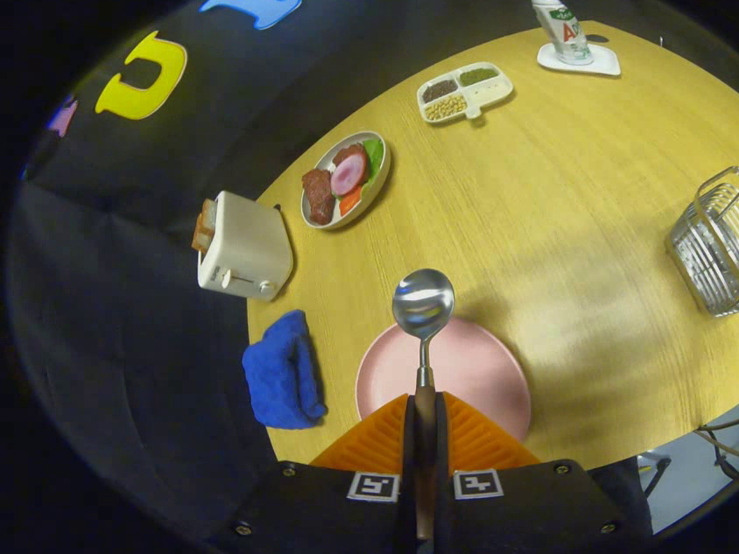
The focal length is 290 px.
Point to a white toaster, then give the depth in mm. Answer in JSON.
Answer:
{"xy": [243, 248], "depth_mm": 447}

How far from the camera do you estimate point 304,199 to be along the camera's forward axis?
20.58 inches

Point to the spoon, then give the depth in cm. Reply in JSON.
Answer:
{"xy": [424, 304], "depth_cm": 15.6}

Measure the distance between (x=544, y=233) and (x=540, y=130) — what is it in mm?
176

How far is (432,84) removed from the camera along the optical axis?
1.425ft

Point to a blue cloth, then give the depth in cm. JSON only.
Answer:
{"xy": [283, 369], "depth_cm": 37.2}

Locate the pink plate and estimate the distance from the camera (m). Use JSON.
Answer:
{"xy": [472, 371], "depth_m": 0.253}

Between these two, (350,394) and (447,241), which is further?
(350,394)

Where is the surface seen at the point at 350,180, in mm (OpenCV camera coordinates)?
(-36, -179, 445)

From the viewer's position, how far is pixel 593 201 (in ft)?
0.707

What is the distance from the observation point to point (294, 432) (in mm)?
427

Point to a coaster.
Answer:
(601, 64)

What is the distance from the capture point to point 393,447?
0.290 feet

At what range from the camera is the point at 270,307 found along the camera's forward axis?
552mm

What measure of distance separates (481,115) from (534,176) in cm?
17.4

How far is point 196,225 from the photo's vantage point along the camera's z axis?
474 mm

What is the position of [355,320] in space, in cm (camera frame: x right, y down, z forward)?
(-2.1, 6.7, 38.6)

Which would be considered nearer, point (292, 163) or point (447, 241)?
point (447, 241)

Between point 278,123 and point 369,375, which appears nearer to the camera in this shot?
point 369,375

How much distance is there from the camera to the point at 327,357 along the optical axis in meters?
0.405

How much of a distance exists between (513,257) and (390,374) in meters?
0.201

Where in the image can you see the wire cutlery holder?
(731, 241)

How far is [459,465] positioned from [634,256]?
0.826 ft
